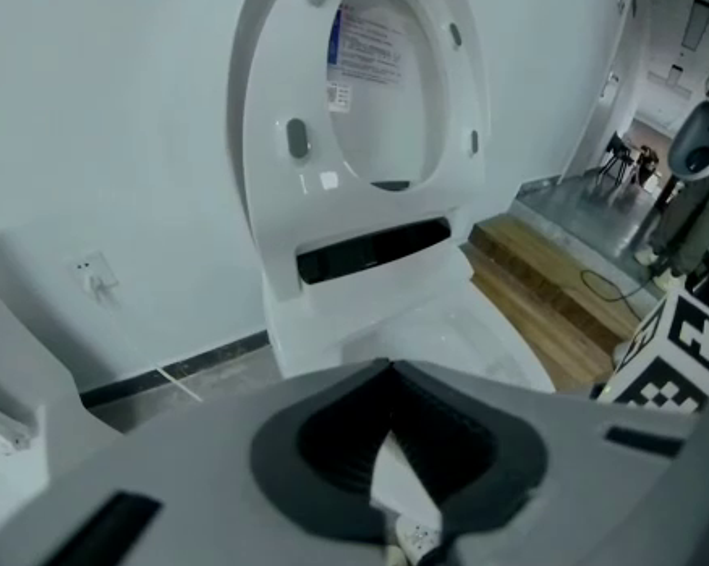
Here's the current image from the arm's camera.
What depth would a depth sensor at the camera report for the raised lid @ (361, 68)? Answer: 26.3 centimetres
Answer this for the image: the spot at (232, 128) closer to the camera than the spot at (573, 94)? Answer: yes
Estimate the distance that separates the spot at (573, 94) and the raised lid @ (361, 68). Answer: 145.4 centimetres
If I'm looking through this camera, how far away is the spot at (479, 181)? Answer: 37.4 centimetres
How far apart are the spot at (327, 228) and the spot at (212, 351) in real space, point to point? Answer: 58.7 centimetres
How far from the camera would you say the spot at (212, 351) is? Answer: 66.4 centimetres
